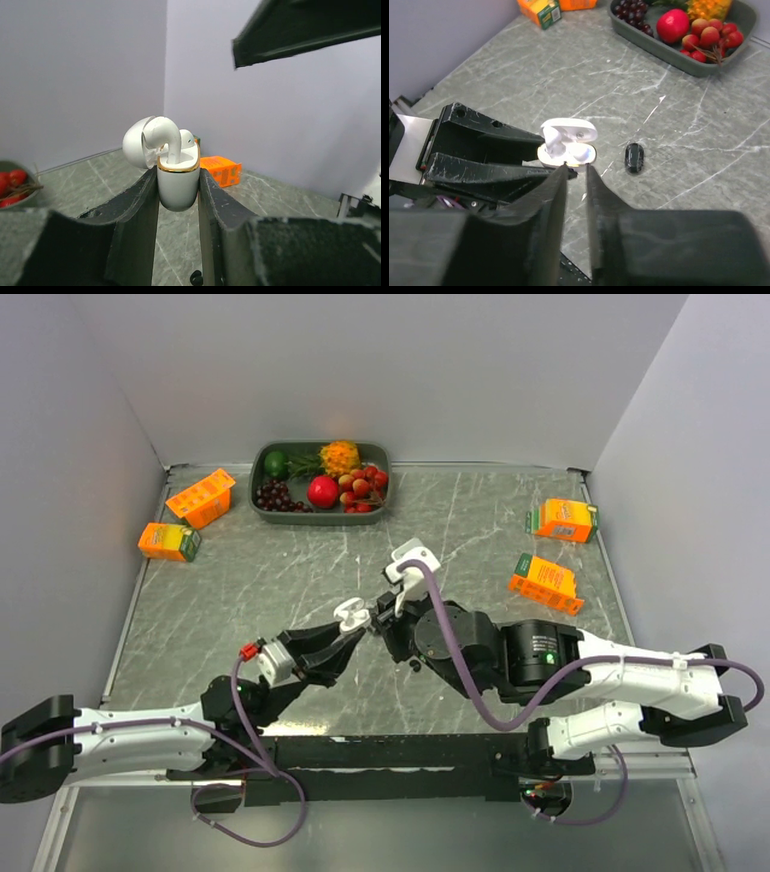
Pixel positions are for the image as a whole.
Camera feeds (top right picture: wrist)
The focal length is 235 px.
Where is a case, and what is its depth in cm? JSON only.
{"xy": [566, 147], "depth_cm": 21.5}
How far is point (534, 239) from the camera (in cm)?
7.0
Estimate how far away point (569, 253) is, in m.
0.456
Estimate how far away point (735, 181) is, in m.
0.489
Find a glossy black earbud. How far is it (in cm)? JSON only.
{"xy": [633, 157], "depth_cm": 49.7}
